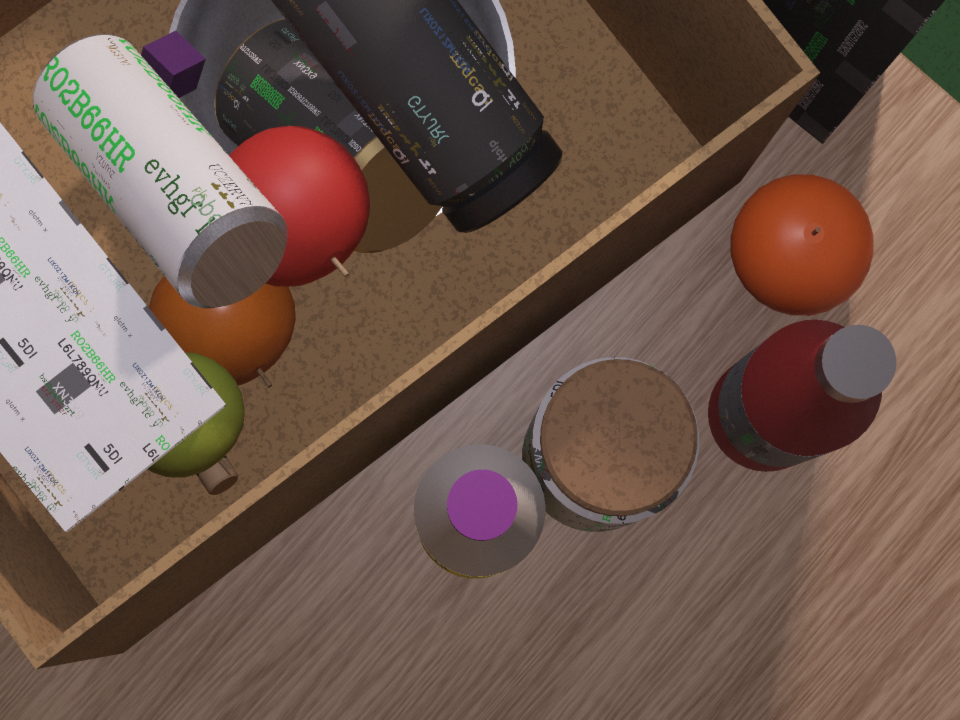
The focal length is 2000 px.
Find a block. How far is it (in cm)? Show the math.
Pixel: (175, 62)
Edge pixels: (157, 39), (197, 84)
Apparent size = sqrt((197 - 157)^2 + (84 - 39)^2) = 60 px
True size ≈ 2.9 cm
Distance = focal length * true size / apparent size = 2000 * 2.9 / 60 = 96.7 cm
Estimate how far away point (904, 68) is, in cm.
105.4
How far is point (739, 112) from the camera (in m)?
0.944
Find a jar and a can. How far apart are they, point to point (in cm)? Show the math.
Jar: pixel (611, 444), depth ≈ 88.2 cm
Can: pixel (160, 171), depth ≈ 82.1 cm
Gap in the image plane ≈ 22.2 cm
Depth gap = 88.2 - 82.1 = 6.1 cm
Distance = sqrt(gap in the image plane^2 + depth gap^2) = sqrt(22.2^2 + 6.1^2) = 23.0 cm
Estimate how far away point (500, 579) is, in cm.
101.8
